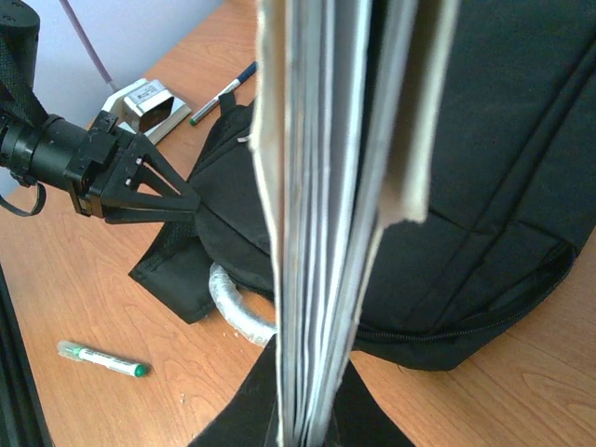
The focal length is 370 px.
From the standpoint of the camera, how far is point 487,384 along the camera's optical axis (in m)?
0.239

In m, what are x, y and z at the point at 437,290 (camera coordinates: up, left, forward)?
(-0.046, -0.094, 0.248)

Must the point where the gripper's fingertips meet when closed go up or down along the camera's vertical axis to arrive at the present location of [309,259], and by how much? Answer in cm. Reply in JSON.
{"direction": "up", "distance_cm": 2.8}

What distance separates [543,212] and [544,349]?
9.1 cm

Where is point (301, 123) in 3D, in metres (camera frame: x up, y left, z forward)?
(0.013, 0.000, 0.049)

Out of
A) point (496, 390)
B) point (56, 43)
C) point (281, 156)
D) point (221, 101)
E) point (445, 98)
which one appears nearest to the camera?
point (281, 156)

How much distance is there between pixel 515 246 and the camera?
247mm

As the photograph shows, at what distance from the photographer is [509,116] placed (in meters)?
0.264

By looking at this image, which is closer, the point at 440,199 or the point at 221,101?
the point at 440,199

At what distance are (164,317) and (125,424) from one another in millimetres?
100

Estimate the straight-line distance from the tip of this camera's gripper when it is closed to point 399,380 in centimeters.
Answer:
19.7

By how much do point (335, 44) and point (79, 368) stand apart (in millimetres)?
449

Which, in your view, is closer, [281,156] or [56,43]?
[281,156]

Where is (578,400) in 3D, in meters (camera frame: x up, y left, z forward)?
(-0.107, -0.168, 0.216)

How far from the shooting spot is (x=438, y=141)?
0.280 m

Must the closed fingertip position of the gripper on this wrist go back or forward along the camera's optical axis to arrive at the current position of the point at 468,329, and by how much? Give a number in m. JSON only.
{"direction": "forward", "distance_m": 0.138}

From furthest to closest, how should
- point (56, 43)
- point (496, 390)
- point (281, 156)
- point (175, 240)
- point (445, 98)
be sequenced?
point (56, 43)
point (175, 240)
point (445, 98)
point (496, 390)
point (281, 156)

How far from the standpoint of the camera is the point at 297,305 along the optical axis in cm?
5.7

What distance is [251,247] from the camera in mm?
315

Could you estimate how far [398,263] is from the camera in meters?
0.261

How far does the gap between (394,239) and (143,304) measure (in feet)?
0.924

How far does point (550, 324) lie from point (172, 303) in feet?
0.969

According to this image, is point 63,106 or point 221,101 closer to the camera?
point 221,101

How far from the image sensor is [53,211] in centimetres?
57.7

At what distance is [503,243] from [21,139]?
14.38 inches

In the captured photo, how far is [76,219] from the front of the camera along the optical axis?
1.768 feet

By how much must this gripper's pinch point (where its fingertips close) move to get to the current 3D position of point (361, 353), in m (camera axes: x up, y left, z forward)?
(-0.067, -0.048, 0.185)
